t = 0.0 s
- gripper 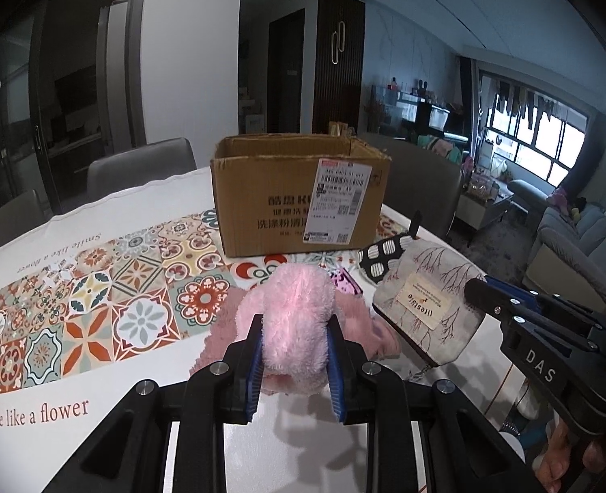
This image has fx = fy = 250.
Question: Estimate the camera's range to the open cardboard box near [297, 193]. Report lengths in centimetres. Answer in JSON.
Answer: {"result_cm": 31.1}

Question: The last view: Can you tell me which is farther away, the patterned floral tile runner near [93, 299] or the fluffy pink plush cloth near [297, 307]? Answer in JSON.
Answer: {"result": "patterned floral tile runner"}

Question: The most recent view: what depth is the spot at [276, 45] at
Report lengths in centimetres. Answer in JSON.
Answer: {"result_cm": 262.6}

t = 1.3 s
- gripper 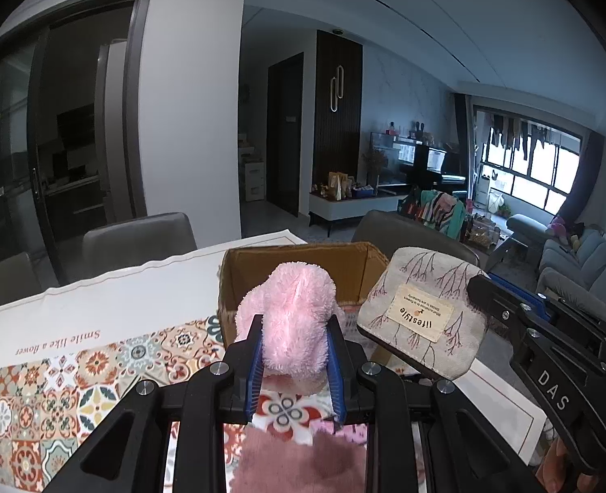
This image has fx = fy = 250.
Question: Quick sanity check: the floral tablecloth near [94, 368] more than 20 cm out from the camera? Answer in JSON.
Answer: {"result": true}

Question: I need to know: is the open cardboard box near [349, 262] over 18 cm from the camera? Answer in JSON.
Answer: {"result": true}

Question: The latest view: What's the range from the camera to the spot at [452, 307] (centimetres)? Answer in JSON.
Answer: {"result_cm": 14.5}

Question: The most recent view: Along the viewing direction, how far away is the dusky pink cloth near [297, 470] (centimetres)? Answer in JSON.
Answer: {"result_cm": 19.1}

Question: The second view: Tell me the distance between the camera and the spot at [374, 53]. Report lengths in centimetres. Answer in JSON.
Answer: {"result_cm": 238.5}

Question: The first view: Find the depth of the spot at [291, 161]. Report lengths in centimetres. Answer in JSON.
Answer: {"result_cm": 28.4}

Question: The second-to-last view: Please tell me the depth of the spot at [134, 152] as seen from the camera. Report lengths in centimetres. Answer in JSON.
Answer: {"result_cm": 60.0}

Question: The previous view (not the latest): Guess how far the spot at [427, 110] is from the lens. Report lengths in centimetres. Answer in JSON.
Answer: {"result_cm": 301.6}

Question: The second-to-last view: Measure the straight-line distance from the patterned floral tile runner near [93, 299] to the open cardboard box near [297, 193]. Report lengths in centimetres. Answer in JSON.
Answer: {"result_cm": 33.1}

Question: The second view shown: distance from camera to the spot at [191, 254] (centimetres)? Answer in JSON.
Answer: {"result_cm": 65.0}

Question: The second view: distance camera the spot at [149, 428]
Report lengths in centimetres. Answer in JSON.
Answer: {"result_cm": 4.4}

